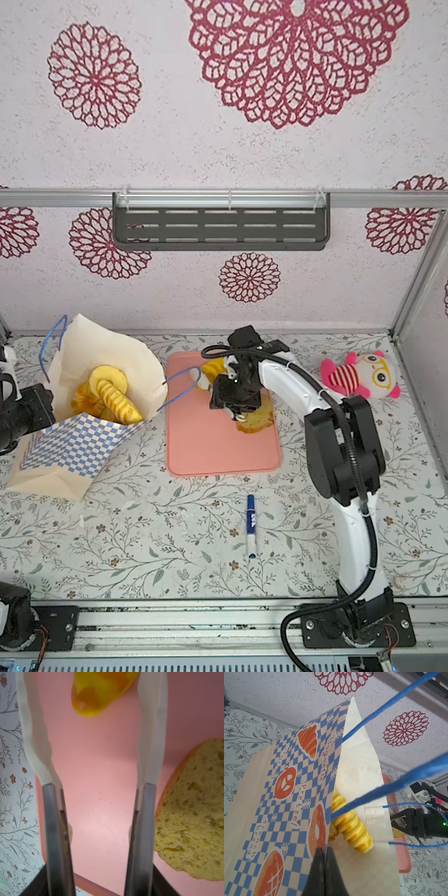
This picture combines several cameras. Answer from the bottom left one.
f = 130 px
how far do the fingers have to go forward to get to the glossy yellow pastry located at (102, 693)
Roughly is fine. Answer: Roughly 0.07 m.
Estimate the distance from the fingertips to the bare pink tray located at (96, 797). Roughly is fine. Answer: approx 0.08 m
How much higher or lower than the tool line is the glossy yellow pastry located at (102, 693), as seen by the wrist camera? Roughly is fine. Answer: Offset is 0.10 m up.
